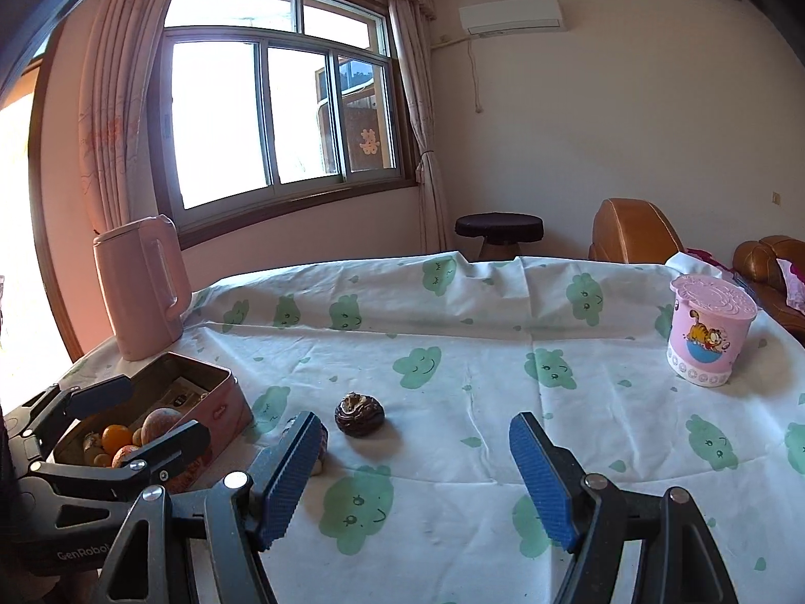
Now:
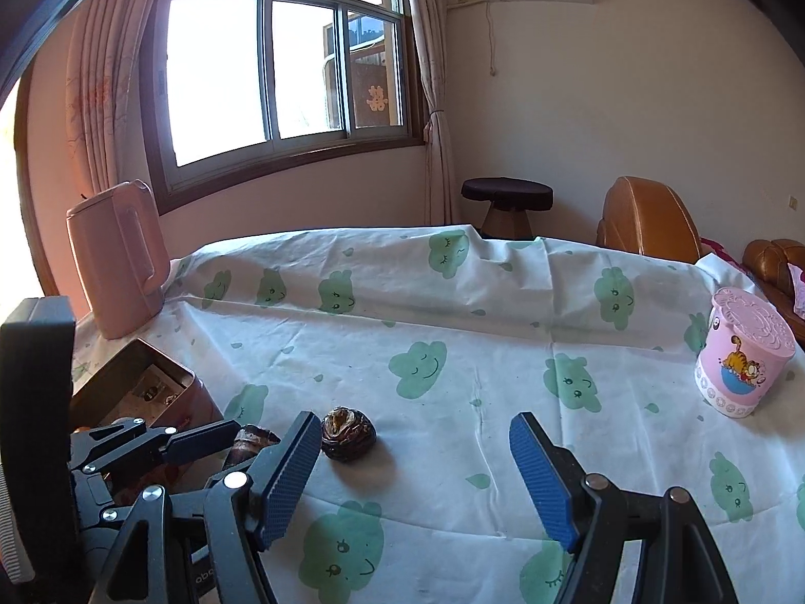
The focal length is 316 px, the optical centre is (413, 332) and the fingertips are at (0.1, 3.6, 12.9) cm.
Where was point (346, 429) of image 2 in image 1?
[359, 407]
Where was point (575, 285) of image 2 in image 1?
[549, 292]
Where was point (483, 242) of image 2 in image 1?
[469, 264]
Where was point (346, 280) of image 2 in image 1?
[353, 303]
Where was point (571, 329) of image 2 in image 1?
[547, 328]
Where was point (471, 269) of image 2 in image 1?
[459, 286]
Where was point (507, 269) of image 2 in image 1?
[489, 284]
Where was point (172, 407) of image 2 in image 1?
[204, 401]
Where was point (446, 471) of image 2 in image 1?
[444, 437]
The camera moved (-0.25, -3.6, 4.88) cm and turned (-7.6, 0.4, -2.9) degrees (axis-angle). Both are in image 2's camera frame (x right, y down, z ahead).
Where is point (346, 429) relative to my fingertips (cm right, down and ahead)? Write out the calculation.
Match in image 1: (359, 407)
Lens distortion: small
Corrected for the turn = (359, 407) rotated by (7.6, -0.4, 2.9) degrees = (355, 361)
Parallax in y = 361 - 429 = -68 px
Pixels from centre = 361 - 332 = 29 px
Depth = (focal length * move down - pixels from centre * move ahead) / parallax = (316 * (-3.6) - 29 * 4.88) / (-68) = (-1137.6 - 141.52) / (-68) = -1279.12 / (-68) = 18.8 cm
Right of the camera: about -4.2 cm
Down from the camera: about 6.1 cm
From the fingertips = (right, down, depth) - fingertips = (-4.2, 6.1, 18.8) - (0.1, 3.6, 12.9) = (-4.3, 2.5, 5.9) cm
Between the fingers? no
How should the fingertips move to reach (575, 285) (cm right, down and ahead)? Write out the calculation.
Match in image 1: (549, 292)
Lens distortion: large, but it has little effect on this depth
Corrected for the turn = (549, 292) rotated by (7.6, -0.4, 2.9) degrees = (553, 256)
Parallax in y = 256 - 285 = -29 px
Pixels from centre = 256 - 332 = -76 px
Depth = (focal length * move down - pixels from centre * move ahead) / parallax = (316 * (-3.6) - (-76) * 4.88) / (-29) = (-1137.6 - (-370.88)) / (-29) = -766.72 / (-29) = 26.4 cm
Right of the camera: about 15.0 cm
Down from the camera: about -4.4 cm
From the fingertips = (right, down, depth) - fingertips = (15.0, -4.4, 26.4) - (0.1, 3.6, 12.9) = (14.9, -8.0, 13.5) cm
Between the fingers? no
